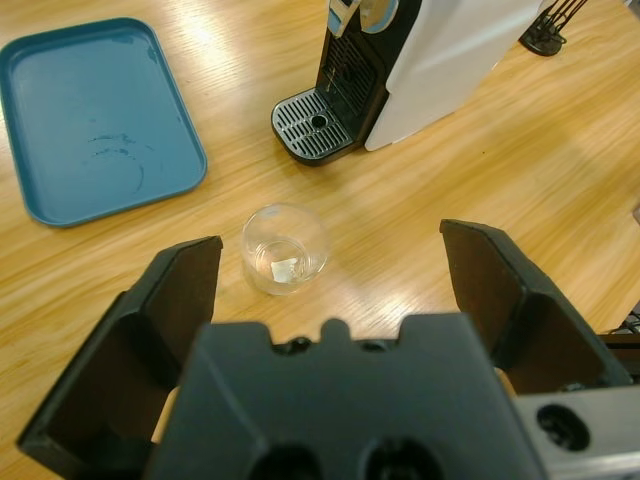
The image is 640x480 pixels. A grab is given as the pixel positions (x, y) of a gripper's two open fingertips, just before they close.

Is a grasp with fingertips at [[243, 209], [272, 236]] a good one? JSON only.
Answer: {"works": true}

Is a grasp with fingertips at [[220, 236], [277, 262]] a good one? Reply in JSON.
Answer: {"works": true}

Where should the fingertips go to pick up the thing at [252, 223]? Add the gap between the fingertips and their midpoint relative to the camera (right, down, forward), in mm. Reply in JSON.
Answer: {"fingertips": [[234, 223], [263, 235]], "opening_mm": 32, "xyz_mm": [-82, -31, 314]}

